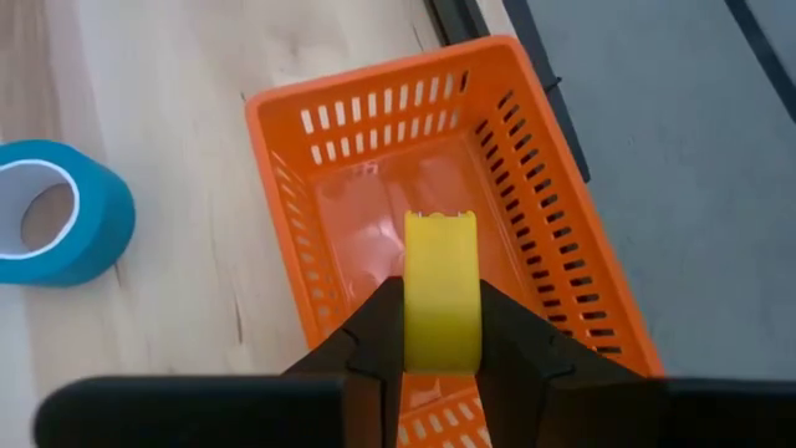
Input: How far should the jaws open to grab the small yellow stapler?
Output: Approximately 0.7 inches.
Input: How long is the small yellow stapler, measured along its longest visible side?
Output: Approximately 1.4 inches.
Input: For this photo, is the small yellow stapler or the tape roll closer to the camera?
Output: The small yellow stapler.
